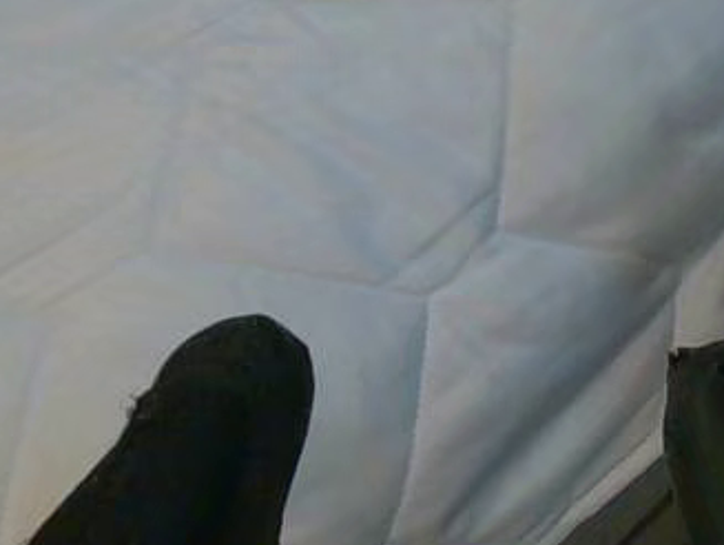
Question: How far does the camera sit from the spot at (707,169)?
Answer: approx. 328 millimetres

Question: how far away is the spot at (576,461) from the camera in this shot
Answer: approx. 328 millimetres

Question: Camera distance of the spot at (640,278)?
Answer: approx. 324 millimetres

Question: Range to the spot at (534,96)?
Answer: approx. 317 millimetres

